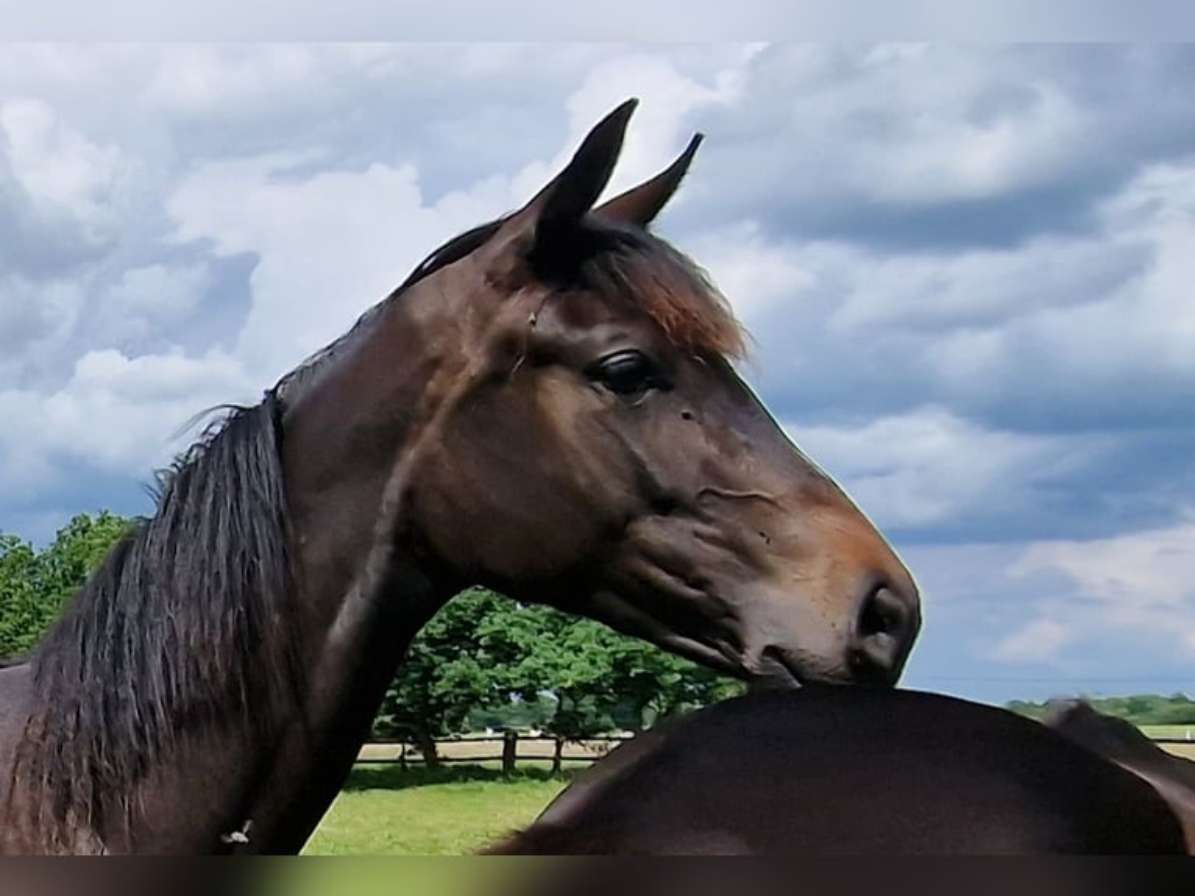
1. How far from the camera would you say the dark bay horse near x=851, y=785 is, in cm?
208.5 cm
